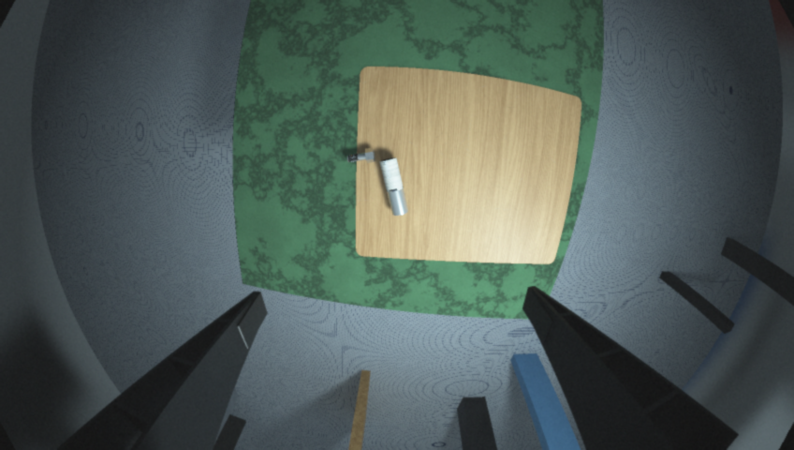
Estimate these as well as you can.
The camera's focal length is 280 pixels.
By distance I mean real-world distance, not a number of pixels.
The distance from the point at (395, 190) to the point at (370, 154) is 5cm.
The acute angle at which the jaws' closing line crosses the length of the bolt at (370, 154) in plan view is 7 degrees.
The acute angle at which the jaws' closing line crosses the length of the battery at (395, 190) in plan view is 78 degrees.
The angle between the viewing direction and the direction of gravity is 20 degrees.
